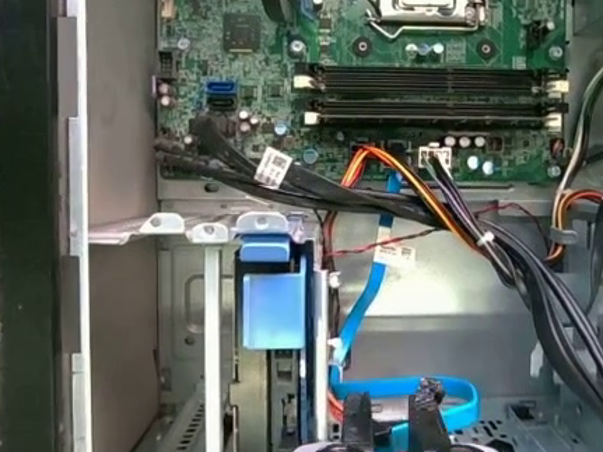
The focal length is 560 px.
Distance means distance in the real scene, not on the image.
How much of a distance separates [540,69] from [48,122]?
0.261 m

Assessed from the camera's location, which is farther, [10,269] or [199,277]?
[199,277]

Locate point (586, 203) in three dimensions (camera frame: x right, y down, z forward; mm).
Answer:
(157, -12, 290)

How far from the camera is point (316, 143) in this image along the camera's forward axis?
1.078ft

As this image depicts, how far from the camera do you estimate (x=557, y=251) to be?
0.987 ft

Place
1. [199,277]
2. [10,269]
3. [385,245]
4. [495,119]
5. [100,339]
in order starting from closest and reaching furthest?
[10,269] → [100,339] → [385,245] → [495,119] → [199,277]

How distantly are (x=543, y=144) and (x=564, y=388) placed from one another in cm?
15.1

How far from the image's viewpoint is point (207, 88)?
0.320 metres

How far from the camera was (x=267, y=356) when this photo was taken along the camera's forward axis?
0.668 ft

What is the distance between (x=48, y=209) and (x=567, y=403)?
30.7 cm

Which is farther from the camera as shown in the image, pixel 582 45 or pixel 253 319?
pixel 582 45

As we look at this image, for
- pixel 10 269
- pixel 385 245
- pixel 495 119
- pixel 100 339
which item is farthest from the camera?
pixel 495 119

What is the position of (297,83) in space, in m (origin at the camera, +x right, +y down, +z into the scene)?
(-0.002, -0.079, 0.306)

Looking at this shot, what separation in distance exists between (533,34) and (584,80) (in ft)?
0.157

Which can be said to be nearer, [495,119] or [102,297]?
[102,297]

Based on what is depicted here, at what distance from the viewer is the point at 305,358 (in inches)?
7.97

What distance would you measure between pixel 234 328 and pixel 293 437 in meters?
0.045

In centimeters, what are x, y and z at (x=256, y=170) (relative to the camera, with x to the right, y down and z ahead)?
(-2.1, -2.7, 26.7)

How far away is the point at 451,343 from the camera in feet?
1.160

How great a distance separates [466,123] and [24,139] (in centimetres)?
23.3

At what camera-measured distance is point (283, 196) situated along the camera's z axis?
0.894 feet

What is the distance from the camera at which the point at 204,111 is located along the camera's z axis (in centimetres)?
32.7

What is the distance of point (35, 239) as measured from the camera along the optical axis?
0.179m
